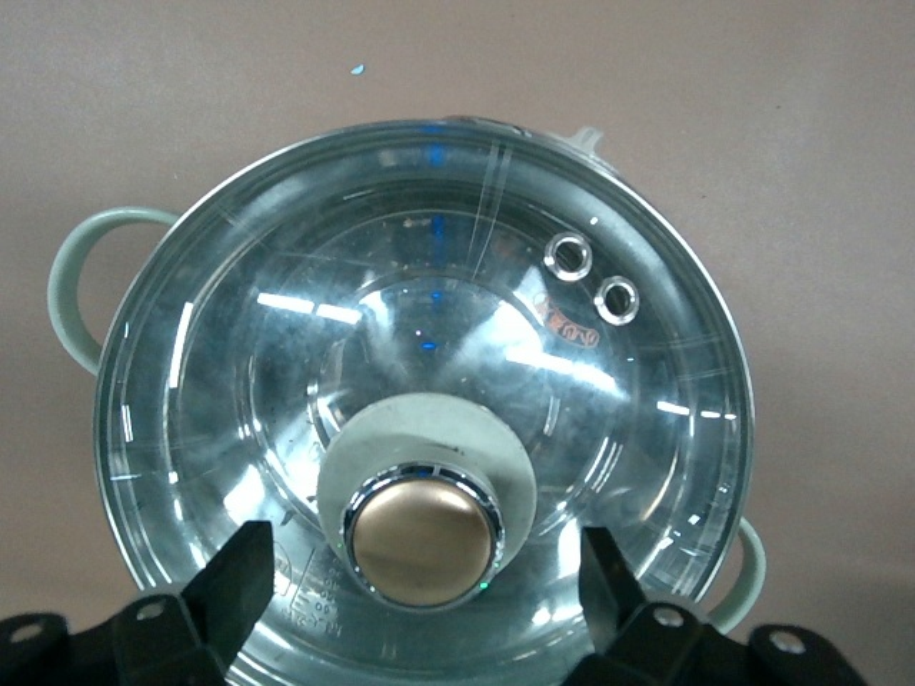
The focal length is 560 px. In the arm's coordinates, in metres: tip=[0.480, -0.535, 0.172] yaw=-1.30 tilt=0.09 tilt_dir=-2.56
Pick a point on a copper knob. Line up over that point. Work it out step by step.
Copper knob: at (423, 539)
Where the gripper would land: (427, 558)
Gap right in the picture ≈ 0.000 m
Gap up in the picture ≈ 0.016 m
Picture right, in the arm's axes = (cos(yaw), sin(yaw)) = (cos(-1.30), sin(-1.30)) = (0.267, -0.964)
Picture up, in the arm's axes = (-sin(yaw), cos(yaw)) = (0.964, 0.267)
Move = gap right * picture right + gap up * picture up = 0.000 * (0.267, -0.964) + 0.016 * (0.964, 0.267) = (0.015, 0.004) m
Goal = tip + move = (0.480, -0.535) + (0.015, 0.004) = (0.495, -0.531) m
Distance to move = sqrt(0.015^2 + 0.004^2) = 0.016 m
Already lined up (within 0.02 m)? 0.016 < 0.02, so yes
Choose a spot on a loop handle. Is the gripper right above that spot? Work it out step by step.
Loop handle: at (75, 269)
Where the gripper would land: (427, 558)
Gap right in the picture ≈ -0.130 m
Gap up in the picture ≈ 0.086 m
Picture right, in the arm's axes = (cos(yaw), sin(yaw)) = (cos(-1.30), sin(-1.30)) = (0.267, -0.964)
Picture up, in the arm's axes = (-sin(yaw), cos(yaw)) = (0.964, 0.267)
Move = gap right * picture right + gap up * picture up = -0.130 * (0.267, -0.964) + 0.086 * (0.964, 0.267) = (0.048, 0.148) m
Goal = tip + move = (0.480, -0.535) + (0.048, 0.148) = (0.528, -0.387) m
Distance to move = sqrt(0.048^2 + 0.148^2) = 0.156 m
Lined up (within 0.02 m)? 0.156 >= 0.02, so no
